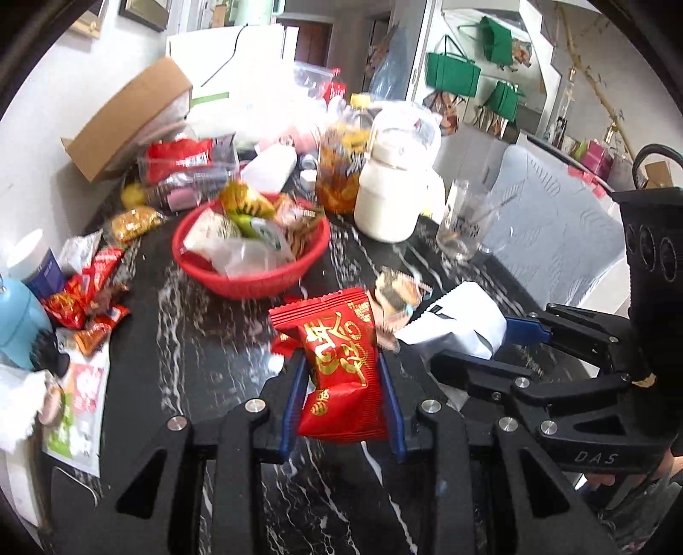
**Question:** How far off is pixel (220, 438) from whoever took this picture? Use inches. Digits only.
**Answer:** 2.4

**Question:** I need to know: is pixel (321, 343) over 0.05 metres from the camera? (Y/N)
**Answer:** Y

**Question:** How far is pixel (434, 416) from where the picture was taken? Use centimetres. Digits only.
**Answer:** 7.0

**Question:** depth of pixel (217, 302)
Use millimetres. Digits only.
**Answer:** 265

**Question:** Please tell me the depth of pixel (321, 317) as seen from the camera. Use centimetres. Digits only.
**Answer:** 11.9

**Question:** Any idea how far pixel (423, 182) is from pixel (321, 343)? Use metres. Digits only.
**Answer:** 0.297

